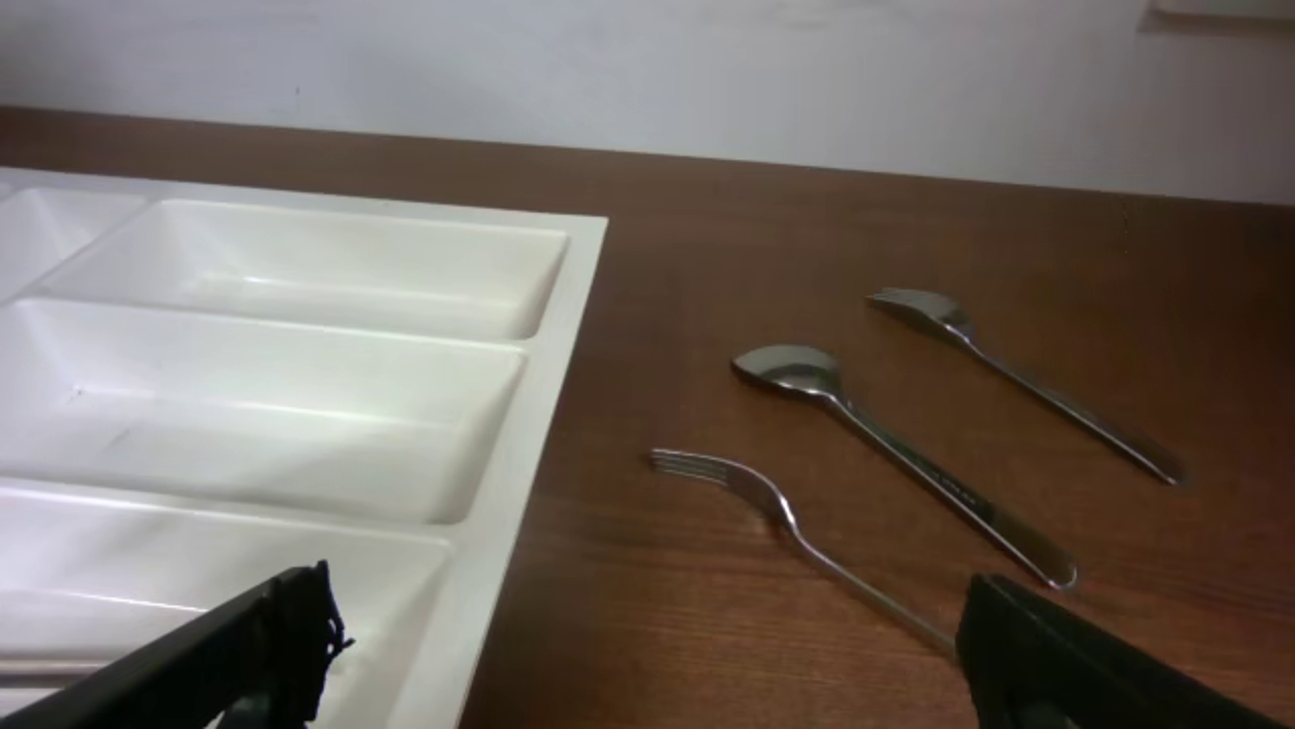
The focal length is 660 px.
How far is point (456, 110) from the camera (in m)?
0.58
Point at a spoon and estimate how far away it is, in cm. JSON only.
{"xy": [790, 367], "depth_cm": 35.4}
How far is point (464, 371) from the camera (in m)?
0.30
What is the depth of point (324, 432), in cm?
31.7
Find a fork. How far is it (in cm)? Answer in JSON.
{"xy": [927, 310], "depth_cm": 39.9}
